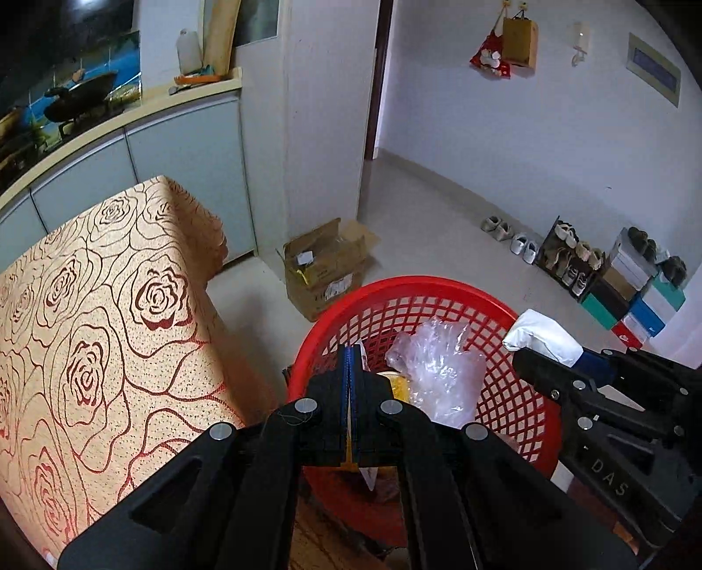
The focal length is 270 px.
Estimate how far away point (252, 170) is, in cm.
81.8
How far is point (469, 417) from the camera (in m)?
0.183
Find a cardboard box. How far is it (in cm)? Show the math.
Location: (337, 250)
Opposite edges: (287, 292), (368, 230)
Size in pixels = sqrt((368 - 287)^2 + (292 - 230)^2) = 102 px
Actual size: about 37.0 cm
Depth = focal length * actual size / size in pixels = 270 * 37.0 / 102 = 97.9 cm
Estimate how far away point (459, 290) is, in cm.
21.9
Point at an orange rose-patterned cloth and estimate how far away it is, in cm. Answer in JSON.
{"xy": [145, 248], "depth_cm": 21.2}
